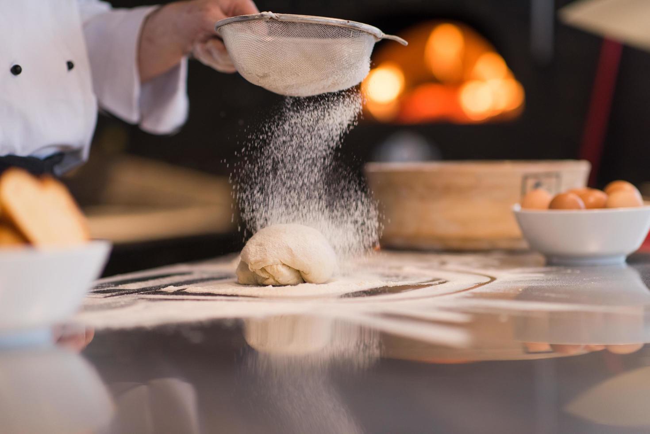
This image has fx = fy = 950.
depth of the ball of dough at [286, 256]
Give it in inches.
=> 43.6 in
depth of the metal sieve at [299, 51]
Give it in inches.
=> 45.3 in
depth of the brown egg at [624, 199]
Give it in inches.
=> 48.1 in
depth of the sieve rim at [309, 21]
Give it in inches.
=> 43.7 in
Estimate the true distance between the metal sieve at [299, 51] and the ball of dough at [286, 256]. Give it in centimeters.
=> 25.1 cm
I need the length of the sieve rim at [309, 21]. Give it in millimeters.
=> 221 mm
